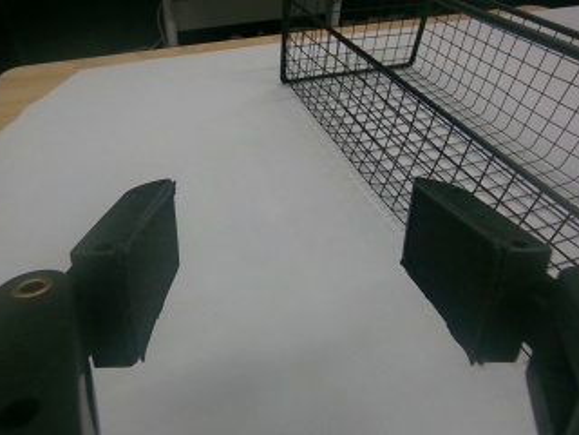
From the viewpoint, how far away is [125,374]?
0.544 feet

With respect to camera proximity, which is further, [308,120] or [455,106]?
[455,106]

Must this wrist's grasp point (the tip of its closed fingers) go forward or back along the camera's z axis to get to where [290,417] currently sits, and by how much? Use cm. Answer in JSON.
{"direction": "forward", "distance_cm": 5.1}

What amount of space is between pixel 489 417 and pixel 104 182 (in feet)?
0.819

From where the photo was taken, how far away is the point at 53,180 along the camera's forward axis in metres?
0.256

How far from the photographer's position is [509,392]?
0.567ft

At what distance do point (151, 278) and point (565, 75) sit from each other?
0.490m

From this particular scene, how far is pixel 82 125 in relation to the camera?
1.002 ft

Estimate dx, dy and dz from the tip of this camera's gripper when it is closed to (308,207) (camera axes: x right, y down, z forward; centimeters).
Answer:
(1.3, -0.2, 14.3)

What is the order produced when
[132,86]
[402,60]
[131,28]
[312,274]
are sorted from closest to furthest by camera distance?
[312,274], [132,86], [402,60], [131,28]

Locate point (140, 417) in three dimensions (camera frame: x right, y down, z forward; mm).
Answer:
(-60, 80, 154)

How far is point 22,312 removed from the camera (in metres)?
0.061

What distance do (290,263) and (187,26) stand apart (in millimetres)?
1571

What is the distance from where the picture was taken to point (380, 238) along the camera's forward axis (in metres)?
0.236

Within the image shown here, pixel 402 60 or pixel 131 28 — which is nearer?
pixel 402 60

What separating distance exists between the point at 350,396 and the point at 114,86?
33.6cm

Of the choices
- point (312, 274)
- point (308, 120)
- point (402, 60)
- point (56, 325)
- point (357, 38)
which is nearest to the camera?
point (56, 325)

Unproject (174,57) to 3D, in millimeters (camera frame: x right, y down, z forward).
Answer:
(-124, -173, 416)

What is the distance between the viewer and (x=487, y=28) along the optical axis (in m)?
0.518

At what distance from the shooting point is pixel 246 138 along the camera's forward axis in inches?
12.00

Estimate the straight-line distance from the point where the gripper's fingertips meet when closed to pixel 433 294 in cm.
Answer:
4.4

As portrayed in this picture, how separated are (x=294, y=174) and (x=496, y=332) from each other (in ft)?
0.675

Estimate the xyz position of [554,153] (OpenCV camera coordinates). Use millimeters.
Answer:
(204, -50, 312)

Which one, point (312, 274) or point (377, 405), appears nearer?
point (377, 405)

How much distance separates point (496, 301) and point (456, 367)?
120mm

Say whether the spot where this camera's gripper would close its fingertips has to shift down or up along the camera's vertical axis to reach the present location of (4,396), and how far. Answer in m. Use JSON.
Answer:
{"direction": "down", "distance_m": 0.027}

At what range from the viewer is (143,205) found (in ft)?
0.284
